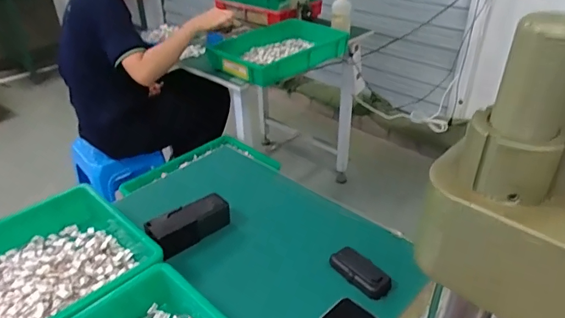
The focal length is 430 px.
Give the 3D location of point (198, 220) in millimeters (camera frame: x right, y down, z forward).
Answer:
(-158, 115, 804)

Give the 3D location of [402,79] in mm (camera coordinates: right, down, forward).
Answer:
(656, -434, 2393)

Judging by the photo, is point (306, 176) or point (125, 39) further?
point (306, 176)

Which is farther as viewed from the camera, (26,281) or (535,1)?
(535,1)

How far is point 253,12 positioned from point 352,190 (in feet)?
3.407

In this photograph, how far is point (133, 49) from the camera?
1380 millimetres

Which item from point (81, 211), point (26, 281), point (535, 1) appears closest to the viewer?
point (26, 281)

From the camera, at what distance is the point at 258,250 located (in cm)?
80.9

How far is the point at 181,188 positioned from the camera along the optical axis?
1.063 metres

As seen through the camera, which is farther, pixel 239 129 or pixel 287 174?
pixel 287 174

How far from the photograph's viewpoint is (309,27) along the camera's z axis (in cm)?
172.0

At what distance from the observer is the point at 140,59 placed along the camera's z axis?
127.6 cm

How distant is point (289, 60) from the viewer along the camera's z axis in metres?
1.403

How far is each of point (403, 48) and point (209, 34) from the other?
1042mm

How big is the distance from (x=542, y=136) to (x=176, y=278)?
22.33 inches

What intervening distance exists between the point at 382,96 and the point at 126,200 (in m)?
1.829

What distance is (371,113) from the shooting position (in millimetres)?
2636

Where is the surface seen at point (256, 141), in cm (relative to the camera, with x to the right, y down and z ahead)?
(-15.0, -10.4, 252.9)

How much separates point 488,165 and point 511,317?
10.7cm

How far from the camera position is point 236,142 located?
1.583 metres

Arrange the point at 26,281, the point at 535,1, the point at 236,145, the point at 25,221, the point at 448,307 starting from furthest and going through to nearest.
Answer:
the point at 535,1
the point at 236,145
the point at 25,221
the point at 26,281
the point at 448,307

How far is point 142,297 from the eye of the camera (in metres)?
0.652

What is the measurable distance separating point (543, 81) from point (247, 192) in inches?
28.52
